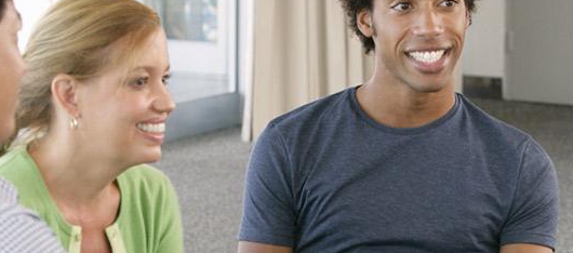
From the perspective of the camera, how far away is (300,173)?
2.42m

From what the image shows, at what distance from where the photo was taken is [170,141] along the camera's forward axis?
7419 mm

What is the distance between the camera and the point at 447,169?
239 cm

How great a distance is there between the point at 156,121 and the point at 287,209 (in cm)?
43

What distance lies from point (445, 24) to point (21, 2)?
14.5 ft

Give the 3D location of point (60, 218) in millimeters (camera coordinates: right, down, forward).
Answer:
(-318, 130, 2040)

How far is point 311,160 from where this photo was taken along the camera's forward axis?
2426mm

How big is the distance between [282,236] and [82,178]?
46 centimetres

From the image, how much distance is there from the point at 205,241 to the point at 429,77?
2.83m

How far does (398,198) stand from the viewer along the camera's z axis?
2.38 metres

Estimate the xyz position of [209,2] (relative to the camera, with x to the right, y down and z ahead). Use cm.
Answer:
(-42, -67, 782)

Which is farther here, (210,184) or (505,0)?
(505,0)

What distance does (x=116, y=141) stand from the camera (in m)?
2.05

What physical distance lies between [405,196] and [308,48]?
17.0ft

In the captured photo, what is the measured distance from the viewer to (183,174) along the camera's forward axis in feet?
21.2

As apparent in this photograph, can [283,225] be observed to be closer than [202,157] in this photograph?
Yes

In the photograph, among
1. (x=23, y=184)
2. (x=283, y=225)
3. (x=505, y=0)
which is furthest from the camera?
(x=505, y=0)

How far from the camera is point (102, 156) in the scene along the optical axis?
2.06 m

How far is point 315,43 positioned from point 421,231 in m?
5.26

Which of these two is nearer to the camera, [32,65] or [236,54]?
[32,65]

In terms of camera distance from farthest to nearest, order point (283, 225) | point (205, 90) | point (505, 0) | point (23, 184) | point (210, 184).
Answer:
point (505, 0) > point (205, 90) > point (210, 184) > point (283, 225) > point (23, 184)

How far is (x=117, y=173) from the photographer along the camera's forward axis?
6.85 ft

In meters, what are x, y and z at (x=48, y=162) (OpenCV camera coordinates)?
(-0.34, 0.05, 2.09)
